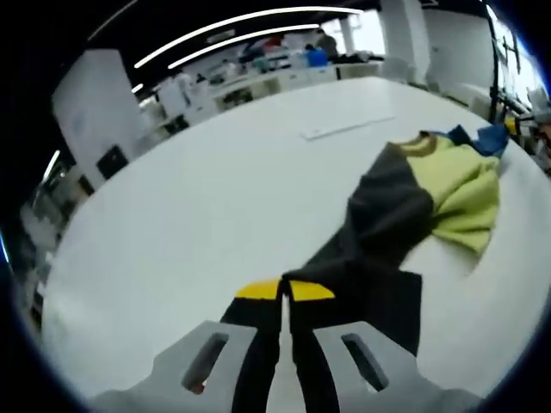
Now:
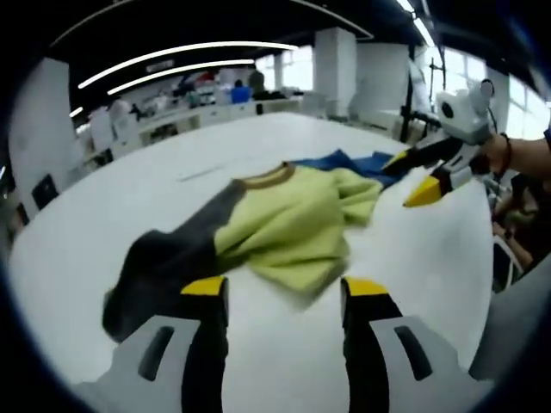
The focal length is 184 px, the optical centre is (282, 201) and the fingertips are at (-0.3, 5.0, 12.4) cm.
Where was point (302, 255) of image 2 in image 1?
[477, 222]
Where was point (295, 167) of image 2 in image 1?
[436, 137]
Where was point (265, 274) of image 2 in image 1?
[447, 237]
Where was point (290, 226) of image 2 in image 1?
[473, 196]
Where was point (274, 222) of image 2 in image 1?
[460, 190]
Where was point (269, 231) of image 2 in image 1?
[457, 198]
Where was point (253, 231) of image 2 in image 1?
[446, 197]
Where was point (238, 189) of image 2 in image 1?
[400, 155]
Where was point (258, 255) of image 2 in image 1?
[442, 219]
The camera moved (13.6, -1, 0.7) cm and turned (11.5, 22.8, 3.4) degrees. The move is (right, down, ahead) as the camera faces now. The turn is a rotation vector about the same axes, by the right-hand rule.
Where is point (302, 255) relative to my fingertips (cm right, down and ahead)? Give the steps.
Same point in image 1: (477, 222)
Lens distortion: too large to triangulate
Estimated depth ~ 16.9 cm
Right of the camera ~ 1.9 cm
Down from the camera ~ 5.1 cm
Offset = (right, down, depth) - fingertips = (1.9, 5.1, 16.9) - (-0.3, 5.0, 12.4) = (2.2, 0.1, 4.5) cm
Is that point where the fingertips would close? no
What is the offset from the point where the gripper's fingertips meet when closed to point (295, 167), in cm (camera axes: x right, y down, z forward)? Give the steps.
Same point in image 1: (436, 137)
Lens distortion: too large to triangulate
Estimated depth ~ 36.2 cm
Right of the camera ~ 2.7 cm
Down from the camera ~ -6.9 cm
Offset = (right, down, depth) - fingertips = (2.7, -6.9, 36.2) - (-0.3, 5.0, 12.4) = (3.0, -11.9, 23.8) cm
Is that point where the fingertips would close? no
